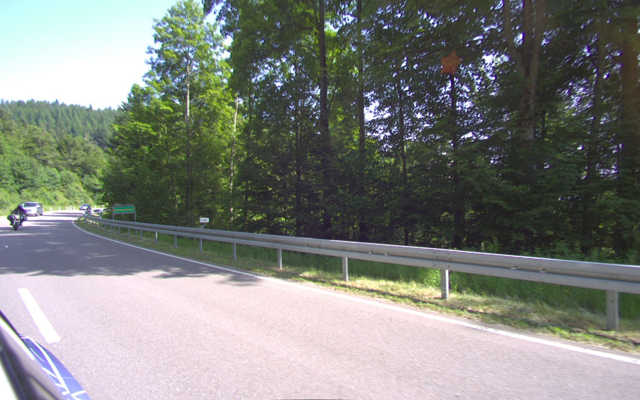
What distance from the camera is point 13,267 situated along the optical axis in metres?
8.28

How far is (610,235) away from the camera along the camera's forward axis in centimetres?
920

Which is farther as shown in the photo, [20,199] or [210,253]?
[20,199]

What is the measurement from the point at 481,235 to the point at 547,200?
194cm

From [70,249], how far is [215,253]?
16.9ft

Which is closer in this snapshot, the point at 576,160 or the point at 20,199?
the point at 576,160

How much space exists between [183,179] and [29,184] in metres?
64.8

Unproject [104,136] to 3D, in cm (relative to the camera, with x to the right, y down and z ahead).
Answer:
(-2810, -807, 4438)

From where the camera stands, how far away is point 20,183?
7130 cm

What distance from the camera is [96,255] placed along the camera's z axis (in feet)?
33.9

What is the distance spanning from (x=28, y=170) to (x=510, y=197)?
9424 centimetres

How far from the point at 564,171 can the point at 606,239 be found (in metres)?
2.61

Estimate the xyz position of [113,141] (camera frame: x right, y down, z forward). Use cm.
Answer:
(-2663, -740, 4396)

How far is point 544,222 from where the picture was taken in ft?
28.0

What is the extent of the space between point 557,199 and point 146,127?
2674cm

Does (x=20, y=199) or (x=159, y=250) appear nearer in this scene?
(x=159, y=250)

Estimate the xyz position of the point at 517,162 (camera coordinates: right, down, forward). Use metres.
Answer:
(5.88, -1.02, 9.66)

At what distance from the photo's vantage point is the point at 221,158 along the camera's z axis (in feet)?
96.8

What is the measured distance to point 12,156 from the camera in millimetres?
71166

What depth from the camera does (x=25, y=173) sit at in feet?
233

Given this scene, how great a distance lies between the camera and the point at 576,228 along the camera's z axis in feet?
32.8

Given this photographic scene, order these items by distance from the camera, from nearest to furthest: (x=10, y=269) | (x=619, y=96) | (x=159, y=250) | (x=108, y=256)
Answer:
(x=10, y=269), (x=619, y=96), (x=108, y=256), (x=159, y=250)

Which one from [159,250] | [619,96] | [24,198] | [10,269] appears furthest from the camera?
[24,198]
